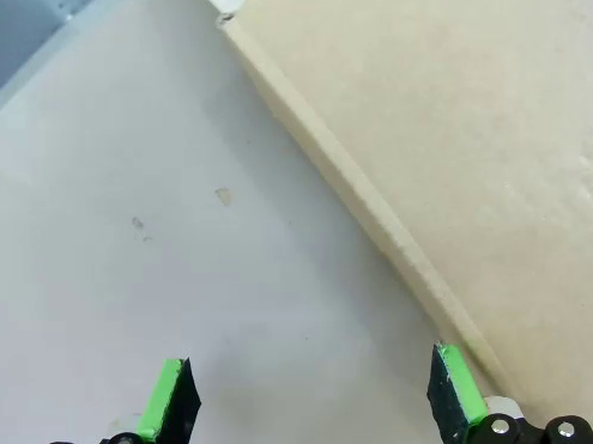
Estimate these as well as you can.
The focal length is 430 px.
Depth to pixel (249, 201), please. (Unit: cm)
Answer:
approximately 25.6 centimetres
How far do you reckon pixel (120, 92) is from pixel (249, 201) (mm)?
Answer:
approximately 128 millimetres
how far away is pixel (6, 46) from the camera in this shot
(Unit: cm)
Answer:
approximately 136.4 centimetres
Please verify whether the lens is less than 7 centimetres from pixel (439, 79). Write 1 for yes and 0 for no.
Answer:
0
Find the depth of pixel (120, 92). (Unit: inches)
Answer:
approximately 11.1 inches
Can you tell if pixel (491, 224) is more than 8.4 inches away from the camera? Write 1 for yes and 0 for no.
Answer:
0
